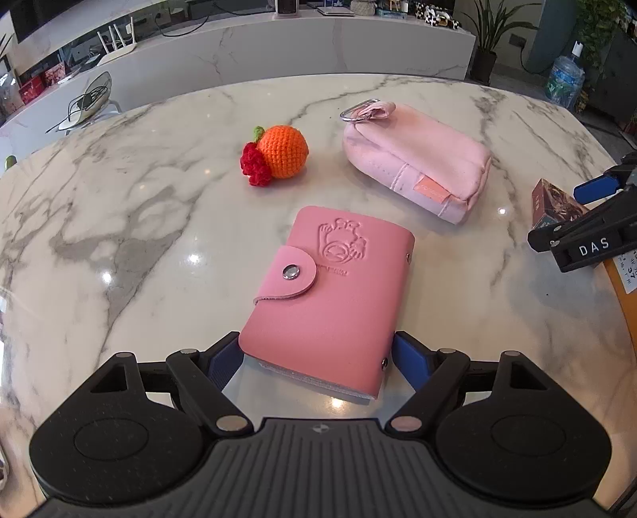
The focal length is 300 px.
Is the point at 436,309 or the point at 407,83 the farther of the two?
the point at 407,83

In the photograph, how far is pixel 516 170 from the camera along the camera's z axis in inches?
10.38

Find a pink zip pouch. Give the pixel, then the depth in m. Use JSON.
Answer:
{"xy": [418, 167], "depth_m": 0.192}

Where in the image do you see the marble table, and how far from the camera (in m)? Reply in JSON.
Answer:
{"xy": [139, 223], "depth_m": 0.214}

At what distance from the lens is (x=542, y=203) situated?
20.8 cm

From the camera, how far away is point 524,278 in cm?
19.4

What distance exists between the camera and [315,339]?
13.7 centimetres

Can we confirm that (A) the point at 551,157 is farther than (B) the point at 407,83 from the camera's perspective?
No

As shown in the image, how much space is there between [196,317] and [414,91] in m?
0.381

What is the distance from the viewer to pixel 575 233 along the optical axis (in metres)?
0.134

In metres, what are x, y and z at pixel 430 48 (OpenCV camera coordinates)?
(0.565, -1.118, 1.145)

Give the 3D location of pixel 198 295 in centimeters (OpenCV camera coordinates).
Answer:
(-7.9, 1.8, 18.3)

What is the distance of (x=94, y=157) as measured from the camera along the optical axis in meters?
0.270

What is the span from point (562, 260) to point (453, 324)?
0.088 m

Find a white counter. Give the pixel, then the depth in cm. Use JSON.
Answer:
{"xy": [279, 48], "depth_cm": 105.8}

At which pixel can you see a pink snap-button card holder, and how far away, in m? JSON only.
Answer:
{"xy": [331, 295], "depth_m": 0.149}

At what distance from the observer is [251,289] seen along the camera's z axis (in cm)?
18.6

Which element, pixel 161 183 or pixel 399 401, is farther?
pixel 161 183

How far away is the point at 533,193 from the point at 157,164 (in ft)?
1.247

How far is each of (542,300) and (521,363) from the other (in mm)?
150

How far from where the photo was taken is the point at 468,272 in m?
0.196
